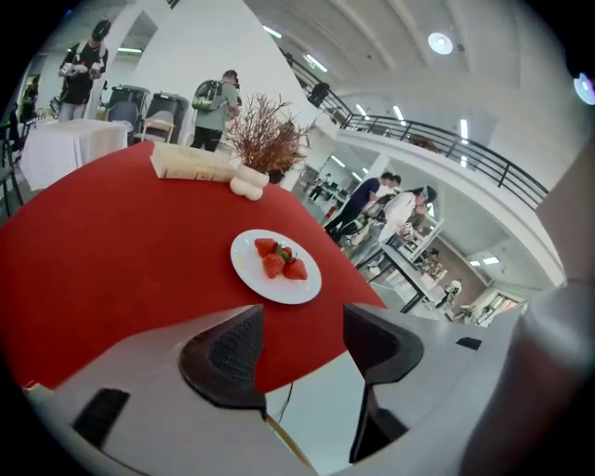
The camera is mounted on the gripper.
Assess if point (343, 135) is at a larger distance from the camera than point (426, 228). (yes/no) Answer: Yes.
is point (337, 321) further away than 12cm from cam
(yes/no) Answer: Yes.
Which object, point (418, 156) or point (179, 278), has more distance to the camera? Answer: point (418, 156)
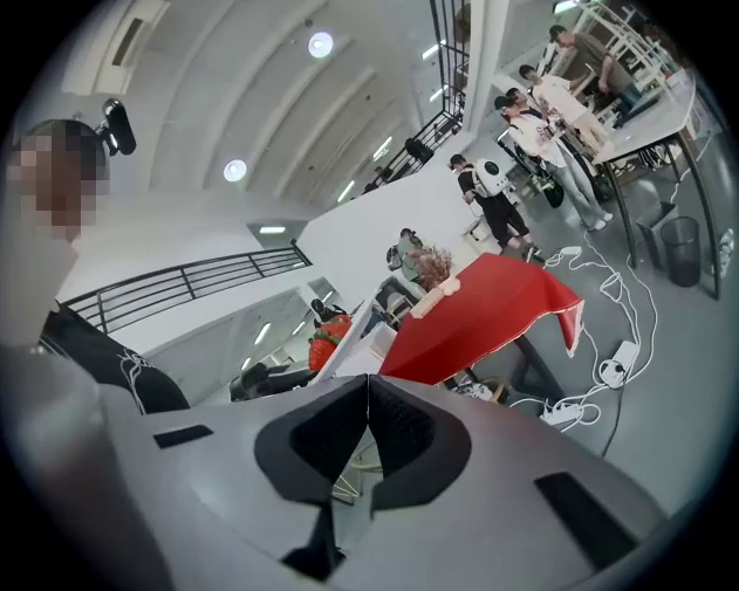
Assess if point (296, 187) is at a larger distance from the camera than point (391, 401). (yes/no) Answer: Yes.
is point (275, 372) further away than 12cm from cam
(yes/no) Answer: Yes.
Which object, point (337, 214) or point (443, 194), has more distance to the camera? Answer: point (337, 214)
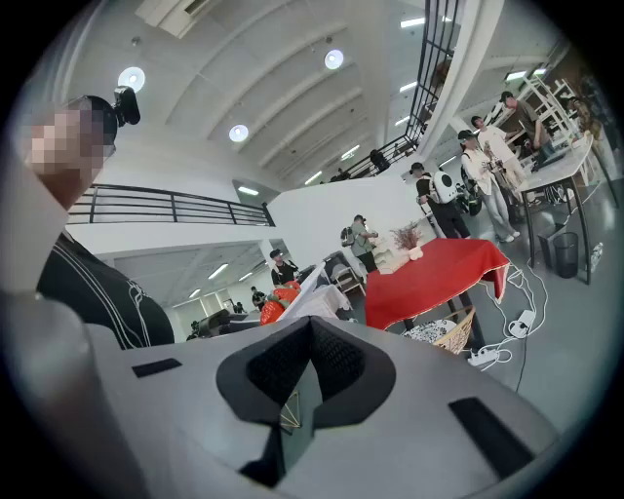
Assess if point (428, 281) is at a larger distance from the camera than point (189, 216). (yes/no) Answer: No.
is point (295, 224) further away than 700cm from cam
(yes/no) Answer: No.
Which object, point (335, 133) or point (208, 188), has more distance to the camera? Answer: point (335, 133)
